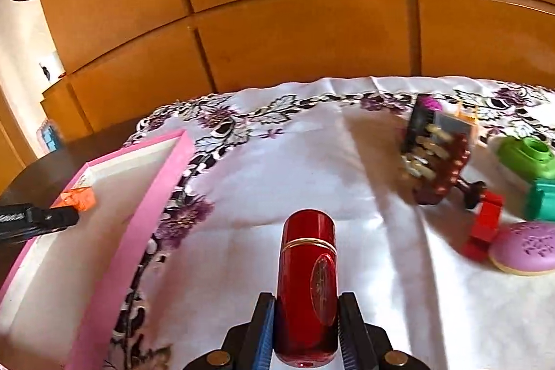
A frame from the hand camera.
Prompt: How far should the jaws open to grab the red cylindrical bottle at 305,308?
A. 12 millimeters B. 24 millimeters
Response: B. 24 millimeters

